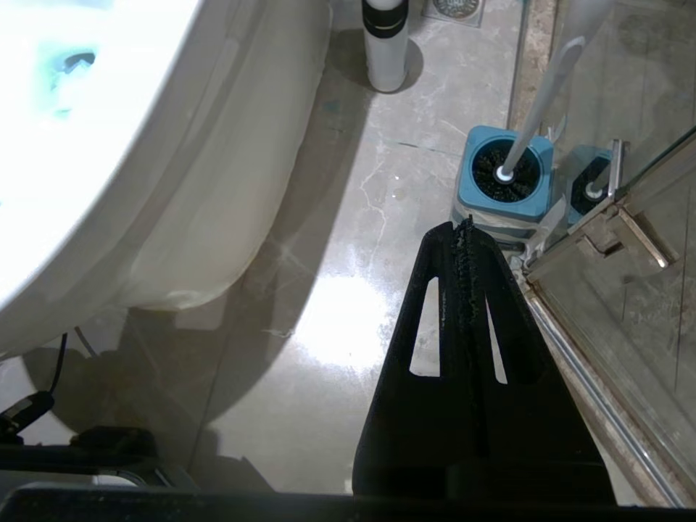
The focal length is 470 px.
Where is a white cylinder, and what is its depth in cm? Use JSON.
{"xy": [378, 37], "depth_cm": 61.9}
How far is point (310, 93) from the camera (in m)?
0.73
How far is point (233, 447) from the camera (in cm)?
61.0
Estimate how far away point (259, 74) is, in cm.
48.2
